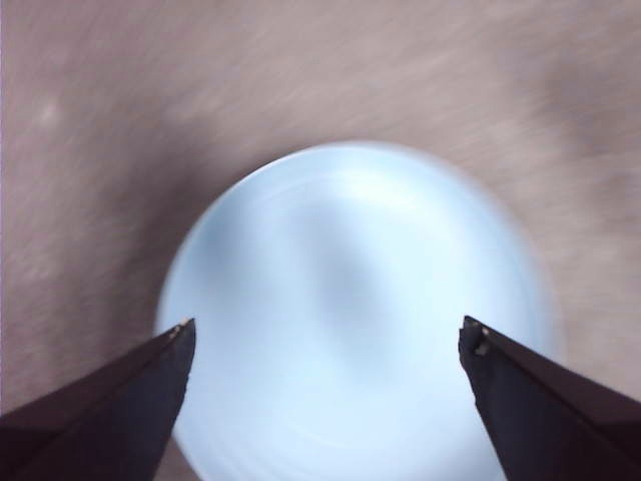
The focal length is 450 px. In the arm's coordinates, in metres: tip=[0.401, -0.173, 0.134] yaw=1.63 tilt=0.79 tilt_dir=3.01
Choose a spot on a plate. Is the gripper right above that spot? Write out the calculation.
Plate: pixel (351, 321)
Going straight down, the gripper lands at: (288, 380)
Gap right in the image ≈ 0.033 m
Gap up in the image ≈ 0.032 m
Image right, in the arm's axes = (cos(yaw), sin(yaw)) = (cos(1.63), sin(1.63)) = (-0.059, 0.998)
Image up, in the arm's axes = (-sin(yaw), cos(yaw)) = (-0.998, -0.059)
Move = gap right × image right + gap up × image up = 0.033 × (-0.059, 0.998) + 0.032 × (-0.998, -0.059) = (-0.034, 0.031) m
Goal = tip + move = (0.401, -0.173) + (-0.034, 0.031) = (0.367, -0.142) m
Length of the move = √((-0.034)² + 0.031²) = 0.046 m
Lined up (within 0.02 m)? 0.046 ≥ 0.02, so no
